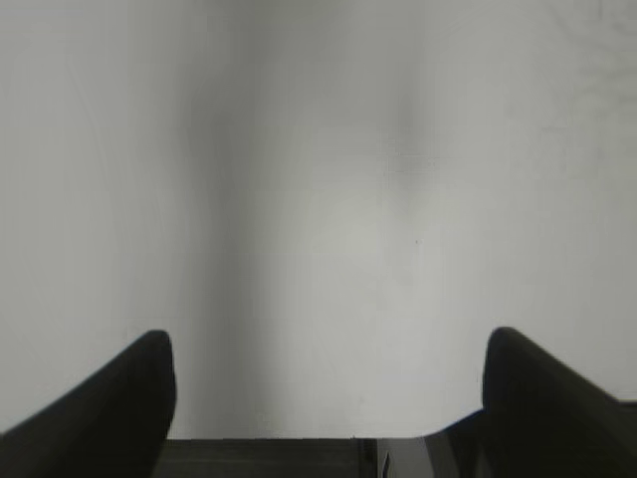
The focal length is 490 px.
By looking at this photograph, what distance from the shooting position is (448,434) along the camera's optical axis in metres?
0.298

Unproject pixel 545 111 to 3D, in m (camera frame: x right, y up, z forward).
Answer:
(0.117, 0.058, 0.254)

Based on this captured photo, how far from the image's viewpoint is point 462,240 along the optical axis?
27.3cm

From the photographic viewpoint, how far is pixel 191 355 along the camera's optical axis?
0.306 m

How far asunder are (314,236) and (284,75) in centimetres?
9.1

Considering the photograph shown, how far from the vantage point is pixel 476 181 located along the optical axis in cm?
26.5

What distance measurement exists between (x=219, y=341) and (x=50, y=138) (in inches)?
6.09

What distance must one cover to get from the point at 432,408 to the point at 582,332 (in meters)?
0.096

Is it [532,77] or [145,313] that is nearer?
[532,77]

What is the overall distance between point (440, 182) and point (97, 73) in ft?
0.656

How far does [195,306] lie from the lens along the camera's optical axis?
0.299 meters

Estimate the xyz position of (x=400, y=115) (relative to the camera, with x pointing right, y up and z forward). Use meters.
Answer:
(0.044, 0.058, 0.262)

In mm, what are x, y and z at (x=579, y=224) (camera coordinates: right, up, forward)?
(140, -1, 264)

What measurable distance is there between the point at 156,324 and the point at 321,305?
0.342 feet

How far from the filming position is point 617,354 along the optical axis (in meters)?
0.276

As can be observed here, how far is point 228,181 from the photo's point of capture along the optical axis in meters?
0.280

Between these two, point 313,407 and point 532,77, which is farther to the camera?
point 313,407

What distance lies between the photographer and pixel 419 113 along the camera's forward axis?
0.856ft

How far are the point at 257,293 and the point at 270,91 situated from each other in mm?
117

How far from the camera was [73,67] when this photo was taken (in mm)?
276
